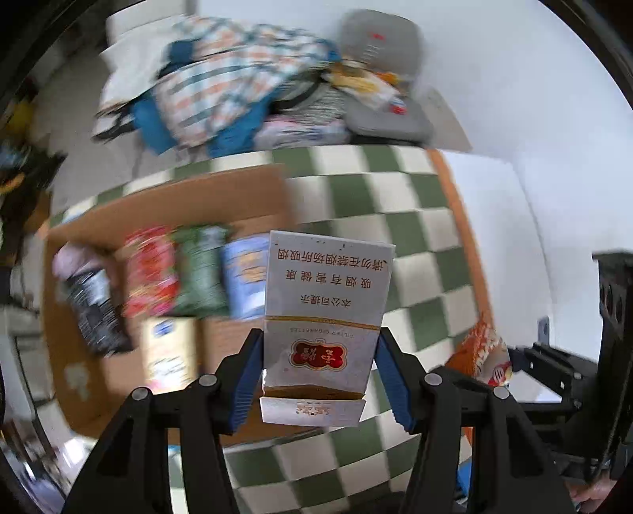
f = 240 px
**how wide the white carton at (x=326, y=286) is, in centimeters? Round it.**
I'd put it at 5 centimeters.

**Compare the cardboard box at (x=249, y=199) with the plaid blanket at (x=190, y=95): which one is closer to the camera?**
The cardboard box, it seems.

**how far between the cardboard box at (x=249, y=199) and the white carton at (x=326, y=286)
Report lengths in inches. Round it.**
Straight line: 8 inches.

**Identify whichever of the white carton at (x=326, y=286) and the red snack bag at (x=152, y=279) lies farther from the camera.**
The farther one is the red snack bag.

